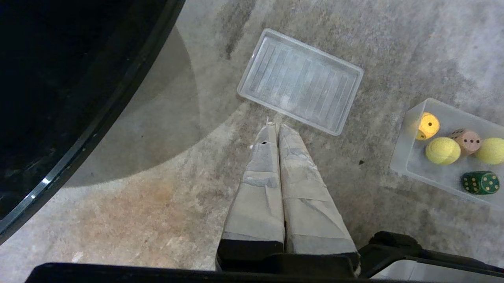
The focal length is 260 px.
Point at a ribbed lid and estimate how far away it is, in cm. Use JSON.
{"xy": [301, 81], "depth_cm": 63.4}
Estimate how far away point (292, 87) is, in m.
0.631
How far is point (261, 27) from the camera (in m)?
0.645
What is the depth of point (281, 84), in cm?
63.1
